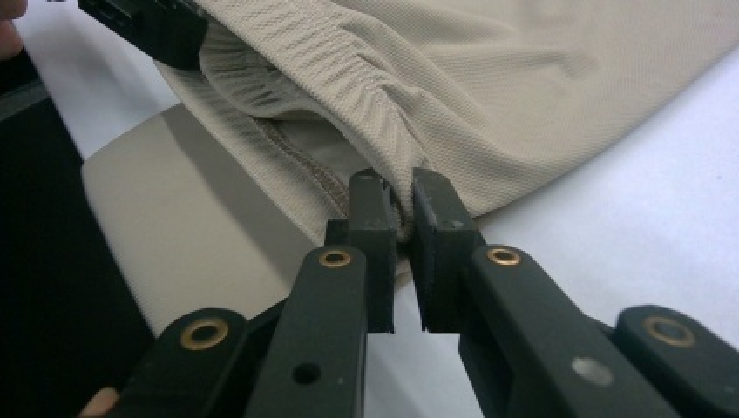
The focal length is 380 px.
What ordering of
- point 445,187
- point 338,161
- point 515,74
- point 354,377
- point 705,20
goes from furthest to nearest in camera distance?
point 705,20
point 515,74
point 338,161
point 445,187
point 354,377

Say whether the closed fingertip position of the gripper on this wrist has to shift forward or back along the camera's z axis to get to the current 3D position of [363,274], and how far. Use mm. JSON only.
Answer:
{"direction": "back", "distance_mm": 44}

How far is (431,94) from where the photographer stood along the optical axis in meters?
0.140

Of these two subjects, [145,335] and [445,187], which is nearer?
[445,187]

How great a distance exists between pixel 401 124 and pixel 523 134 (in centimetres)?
5.7

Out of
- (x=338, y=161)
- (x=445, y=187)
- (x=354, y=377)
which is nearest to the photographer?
(x=354, y=377)

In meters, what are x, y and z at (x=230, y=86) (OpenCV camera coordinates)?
(-0.048, -0.043, 0.133)

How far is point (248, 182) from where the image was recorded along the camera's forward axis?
15.4cm

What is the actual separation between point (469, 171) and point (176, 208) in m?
0.112

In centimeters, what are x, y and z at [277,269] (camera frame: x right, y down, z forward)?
(-3.2, 2.1, 13.3)

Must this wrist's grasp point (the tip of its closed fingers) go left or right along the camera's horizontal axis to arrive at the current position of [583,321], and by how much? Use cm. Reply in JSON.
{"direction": "right", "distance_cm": 2.3}

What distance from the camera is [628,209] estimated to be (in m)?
0.141

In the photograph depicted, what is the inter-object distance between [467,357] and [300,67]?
0.283 feet

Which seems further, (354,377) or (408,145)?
(408,145)

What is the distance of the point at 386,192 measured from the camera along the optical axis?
98mm

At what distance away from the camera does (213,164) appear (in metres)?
0.160

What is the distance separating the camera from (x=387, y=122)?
109mm

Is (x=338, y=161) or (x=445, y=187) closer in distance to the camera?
(x=445, y=187)

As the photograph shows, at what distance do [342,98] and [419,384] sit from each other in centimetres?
8.6

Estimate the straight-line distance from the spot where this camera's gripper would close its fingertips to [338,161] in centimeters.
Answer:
3.1

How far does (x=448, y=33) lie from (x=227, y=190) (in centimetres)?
11.8

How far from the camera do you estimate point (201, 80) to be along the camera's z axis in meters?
0.140

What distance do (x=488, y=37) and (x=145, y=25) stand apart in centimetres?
13.9

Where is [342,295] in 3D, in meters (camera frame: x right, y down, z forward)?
(-0.004, 0.014, 0.062)

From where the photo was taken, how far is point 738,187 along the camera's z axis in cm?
14.4

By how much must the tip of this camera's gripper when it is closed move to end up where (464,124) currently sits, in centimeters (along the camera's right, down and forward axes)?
(2.3, -3.4, 1.3)

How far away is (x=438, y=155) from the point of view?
4.92 inches
